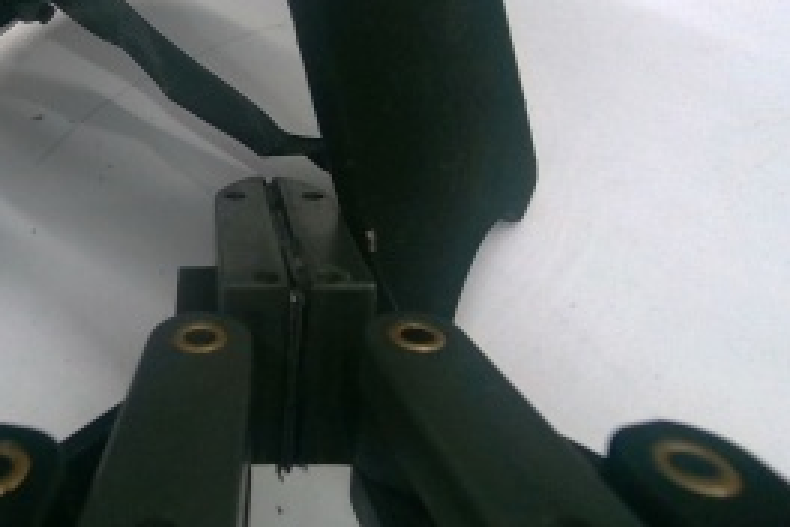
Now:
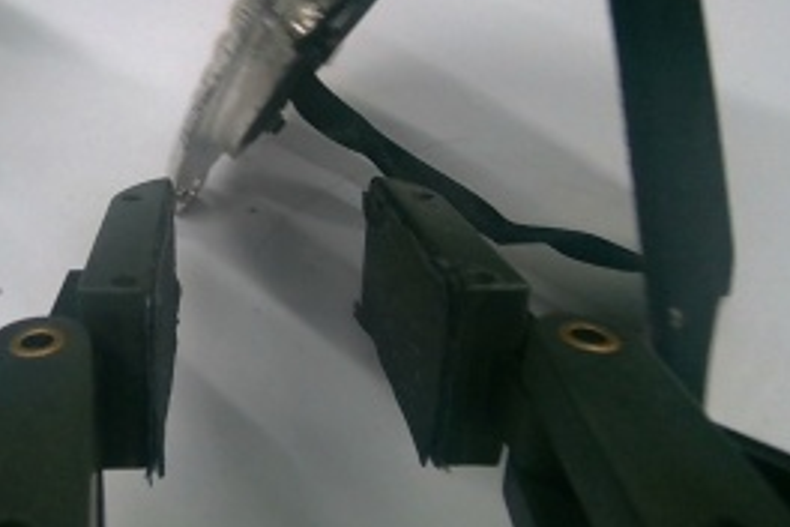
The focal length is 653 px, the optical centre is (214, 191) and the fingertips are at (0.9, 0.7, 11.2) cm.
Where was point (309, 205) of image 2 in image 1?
[96, 115]
